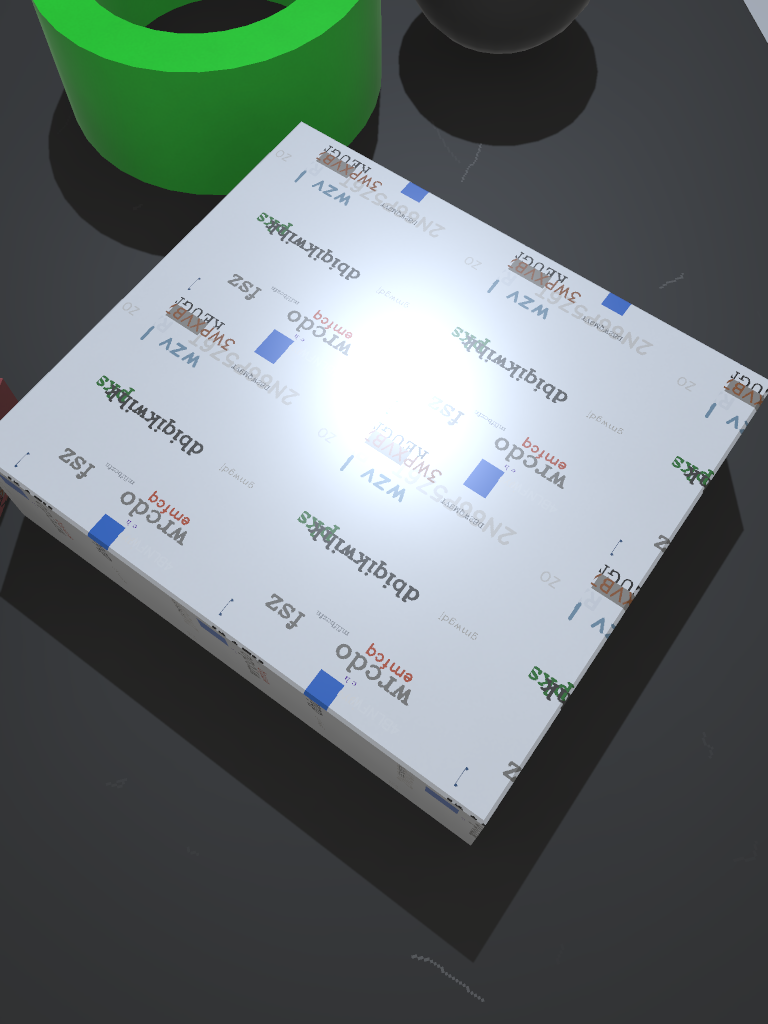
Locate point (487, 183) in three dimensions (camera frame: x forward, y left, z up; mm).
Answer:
(317, -33, 105)

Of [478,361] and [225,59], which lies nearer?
[478,361]

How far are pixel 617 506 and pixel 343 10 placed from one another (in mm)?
165

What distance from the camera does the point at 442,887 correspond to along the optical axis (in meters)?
0.230

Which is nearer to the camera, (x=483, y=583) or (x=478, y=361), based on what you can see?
(x=483, y=583)

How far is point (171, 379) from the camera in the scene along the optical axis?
0.242 meters

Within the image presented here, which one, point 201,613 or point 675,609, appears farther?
point 675,609

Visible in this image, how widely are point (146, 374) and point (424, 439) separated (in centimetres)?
7.0

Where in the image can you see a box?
(379, 464)

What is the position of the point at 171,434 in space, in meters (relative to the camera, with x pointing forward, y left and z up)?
(0.235, 0.051, 0.018)

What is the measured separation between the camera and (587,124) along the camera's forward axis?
12.87 inches

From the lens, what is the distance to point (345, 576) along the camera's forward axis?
0.220m

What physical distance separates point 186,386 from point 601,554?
0.107 meters

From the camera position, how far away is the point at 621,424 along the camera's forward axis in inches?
9.29

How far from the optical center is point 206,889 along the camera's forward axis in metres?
0.230

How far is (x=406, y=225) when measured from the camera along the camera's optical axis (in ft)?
0.856

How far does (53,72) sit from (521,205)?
0.167 m

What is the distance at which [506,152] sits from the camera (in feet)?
1.057
